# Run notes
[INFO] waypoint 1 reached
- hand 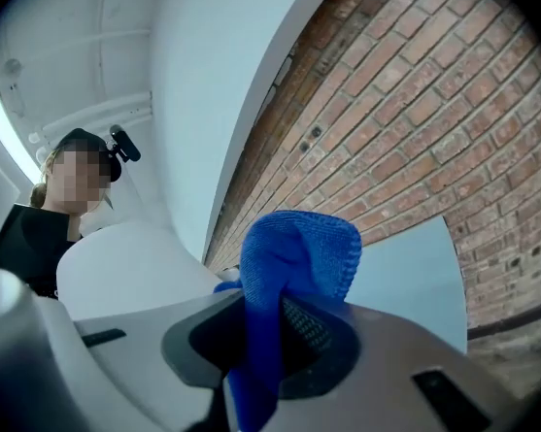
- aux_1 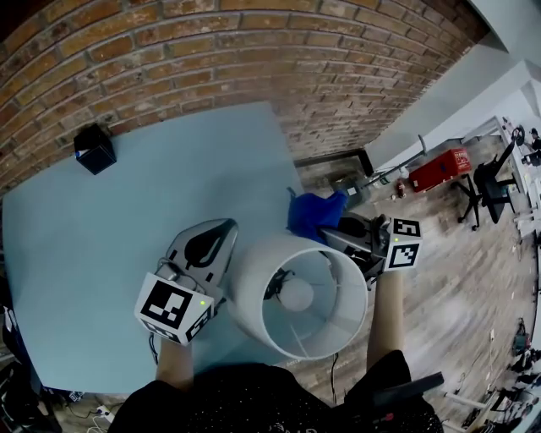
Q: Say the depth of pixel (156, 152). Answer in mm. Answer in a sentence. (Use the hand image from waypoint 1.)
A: The z-distance from the camera to pixel (156, 152) is 1589 mm.
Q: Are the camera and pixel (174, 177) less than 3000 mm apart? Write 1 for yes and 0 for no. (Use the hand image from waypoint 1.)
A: 1
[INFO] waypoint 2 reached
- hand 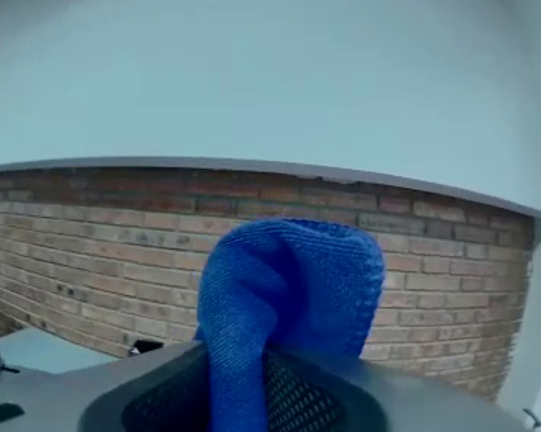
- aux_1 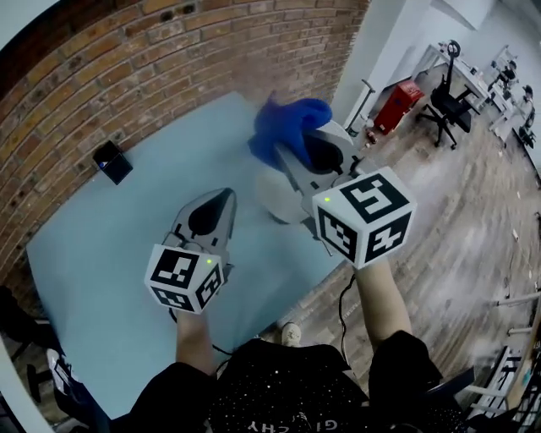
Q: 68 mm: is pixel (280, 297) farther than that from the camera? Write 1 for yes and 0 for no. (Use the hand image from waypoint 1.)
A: 1
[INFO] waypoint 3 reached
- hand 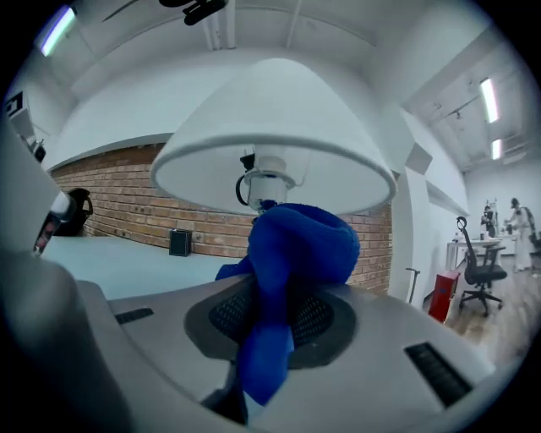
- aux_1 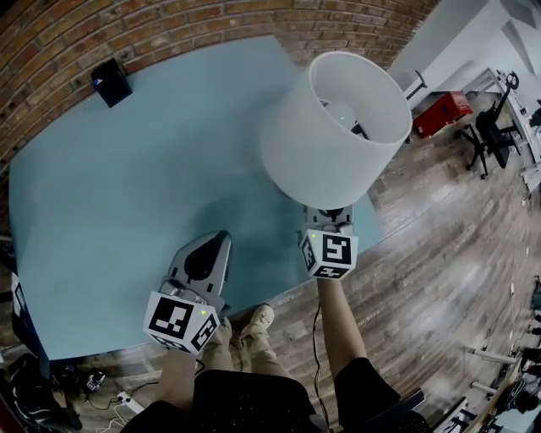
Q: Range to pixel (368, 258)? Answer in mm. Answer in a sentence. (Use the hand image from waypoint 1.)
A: Pixel (368, 258) lies at roughly 452 mm from the camera.
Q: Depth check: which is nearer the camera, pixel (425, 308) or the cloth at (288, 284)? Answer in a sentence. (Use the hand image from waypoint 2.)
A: Comparing how far pixel (425, 308) and the cloth at (288, 284) are from the camera, the nearer is the cloth at (288, 284).
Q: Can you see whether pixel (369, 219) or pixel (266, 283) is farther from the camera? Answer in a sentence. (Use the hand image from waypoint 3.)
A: Of pixel (369, 219) and pixel (266, 283), the camera is farther from pixel (369, 219).
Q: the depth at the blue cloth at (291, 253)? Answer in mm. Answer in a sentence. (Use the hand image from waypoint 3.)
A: The depth of the blue cloth at (291, 253) is 98 mm.
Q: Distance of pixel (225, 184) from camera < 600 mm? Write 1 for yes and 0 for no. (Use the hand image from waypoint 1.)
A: 0
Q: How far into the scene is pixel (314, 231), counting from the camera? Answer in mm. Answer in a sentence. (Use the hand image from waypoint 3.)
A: Looking through the camera, pixel (314, 231) is about 89 mm away.
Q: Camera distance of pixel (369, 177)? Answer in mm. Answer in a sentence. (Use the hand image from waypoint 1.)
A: The picture puts pixel (369, 177) at a depth of 420 mm.
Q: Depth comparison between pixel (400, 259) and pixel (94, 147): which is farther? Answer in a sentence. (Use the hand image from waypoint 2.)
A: Given pixel (400, 259) and pixel (94, 147), the farther one from the lens is pixel (400, 259).
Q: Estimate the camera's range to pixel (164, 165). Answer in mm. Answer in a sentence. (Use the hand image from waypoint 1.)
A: The camera sees pixel (164, 165) at a depth of 1520 mm.
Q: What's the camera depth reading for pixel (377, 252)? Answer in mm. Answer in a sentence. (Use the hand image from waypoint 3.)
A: The distance from the camera to pixel (377, 252) is 810 mm.
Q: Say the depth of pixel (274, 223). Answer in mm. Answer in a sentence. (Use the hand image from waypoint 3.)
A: Along the camera's viewing axis, pixel (274, 223) is 99 mm out.
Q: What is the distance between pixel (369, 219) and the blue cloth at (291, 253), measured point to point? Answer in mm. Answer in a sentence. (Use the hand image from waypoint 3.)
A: The Euclidean distance from pixel (369, 219) to the blue cloth at (291, 253) measures 1035 mm.
